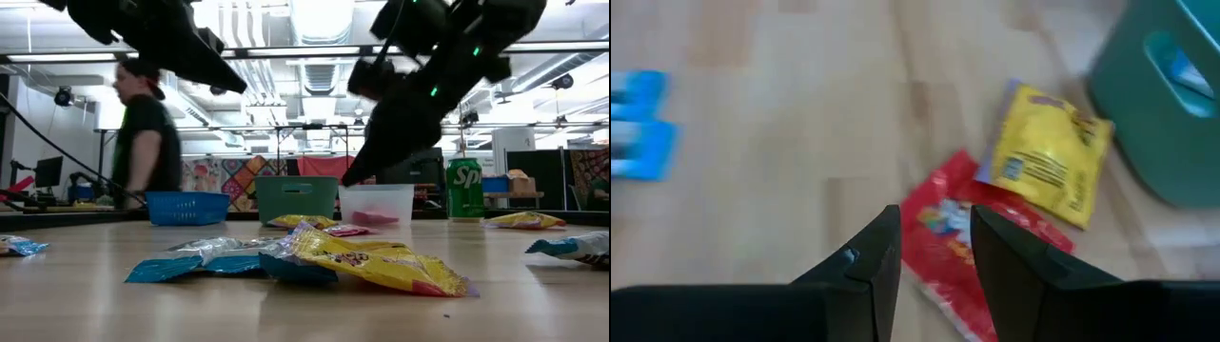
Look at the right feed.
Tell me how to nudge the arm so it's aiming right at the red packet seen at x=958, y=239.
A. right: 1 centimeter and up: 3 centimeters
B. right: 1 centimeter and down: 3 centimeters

B.

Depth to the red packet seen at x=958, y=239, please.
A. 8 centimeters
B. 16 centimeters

B.

